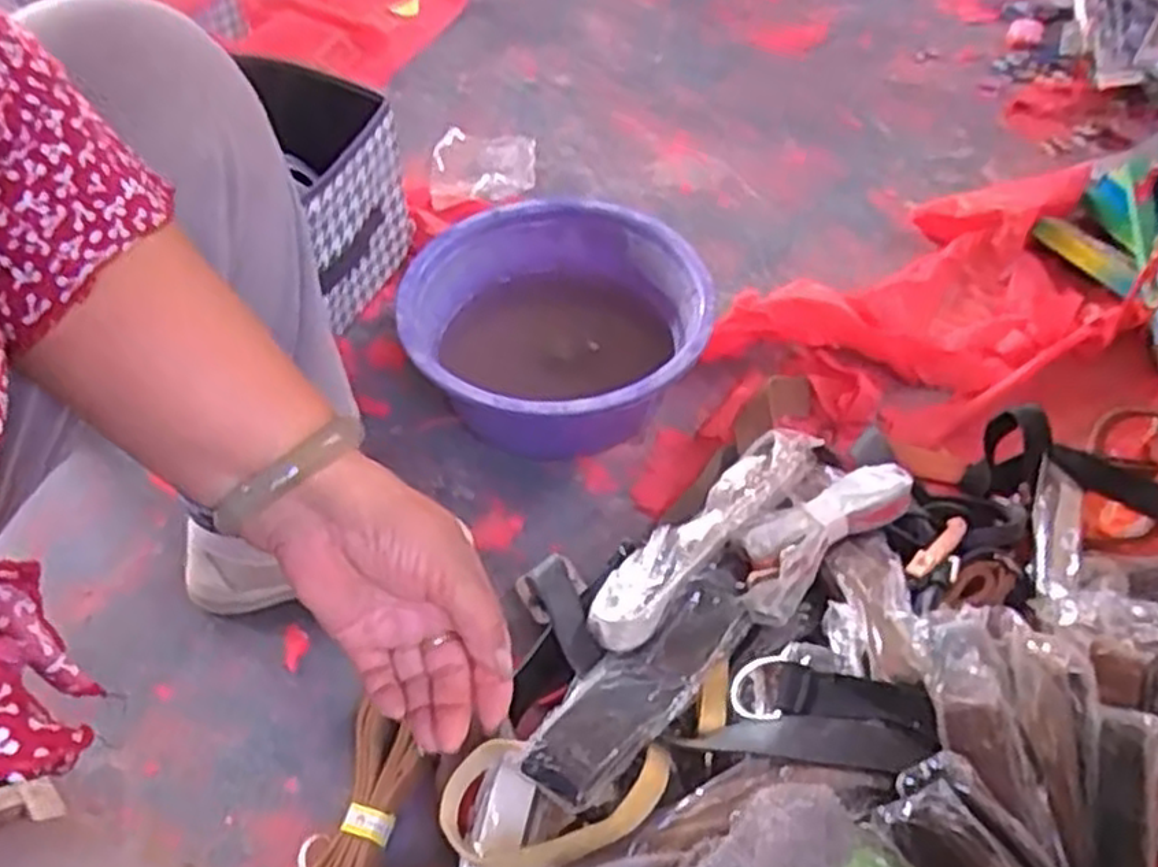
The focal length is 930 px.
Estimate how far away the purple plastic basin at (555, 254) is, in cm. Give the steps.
Edges: (395, 323), (713, 323)
Physical span ≈ 31.8 cm
Span in the image = 713 - 395 = 318 px
Depth = focal length * physical span / span in the image = 930 * 31.8 / 318 = 93.0 cm
